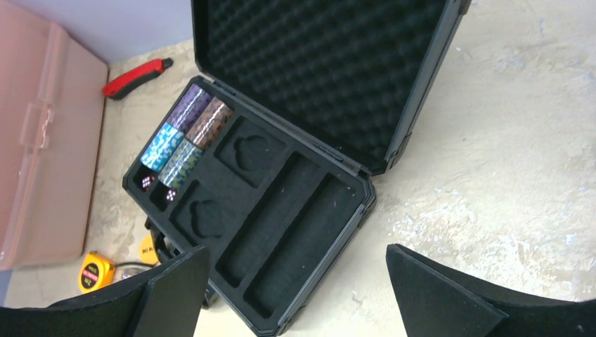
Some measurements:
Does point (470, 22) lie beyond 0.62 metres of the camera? no
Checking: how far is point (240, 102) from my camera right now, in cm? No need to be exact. approx. 42 centimetres
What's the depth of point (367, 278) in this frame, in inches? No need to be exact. approx. 14 inches
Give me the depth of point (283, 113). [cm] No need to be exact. approx. 39 centimetres
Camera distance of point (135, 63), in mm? approx. 617 millimetres
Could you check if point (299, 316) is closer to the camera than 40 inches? yes
